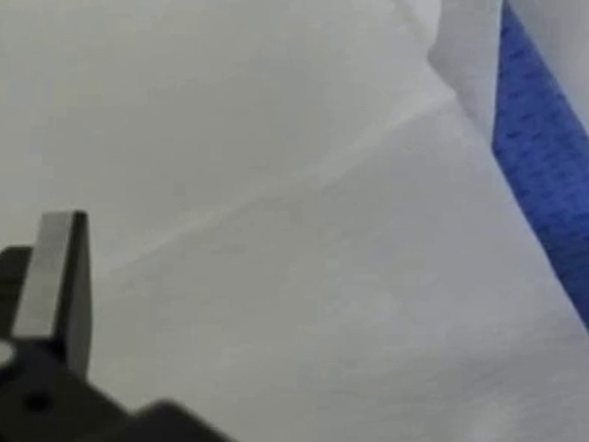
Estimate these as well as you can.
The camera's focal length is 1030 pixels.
(1) Looking at this photo, what's the depth of the blue cloth at pixel [565, 194]?
[A] 27.5 cm [B] 41.4 cm [C] 62.4 cm [D] 18.3 cm
Solution: D
(2) Quick one: depth of the white sheets at pixel [26, 60]?
[A] 18.6 cm [B] 67.9 cm [C] 35.5 cm
Solution: A
(3) Need depth of the spot at [331, 297] from the camera.
[A] 19.1 cm [B] 40.6 cm
Solution: A
(4) How far from the camera would you say the spot at [358, 222] is?
[A] 8.7 cm [B] 18.5 cm
Solution: B
